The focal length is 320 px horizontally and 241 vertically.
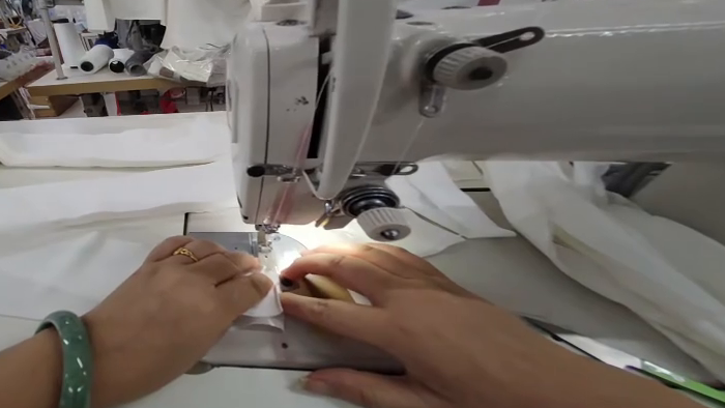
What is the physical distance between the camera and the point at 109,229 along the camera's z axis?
0.240m

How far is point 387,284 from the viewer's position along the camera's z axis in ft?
0.747

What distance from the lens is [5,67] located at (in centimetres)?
48.7

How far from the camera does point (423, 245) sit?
1.037ft

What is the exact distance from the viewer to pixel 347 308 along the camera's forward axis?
22.0 centimetres

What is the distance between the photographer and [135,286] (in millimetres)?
168

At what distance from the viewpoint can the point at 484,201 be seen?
1.276 ft

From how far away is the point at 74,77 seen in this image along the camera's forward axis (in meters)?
0.596

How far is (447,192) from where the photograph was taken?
388mm
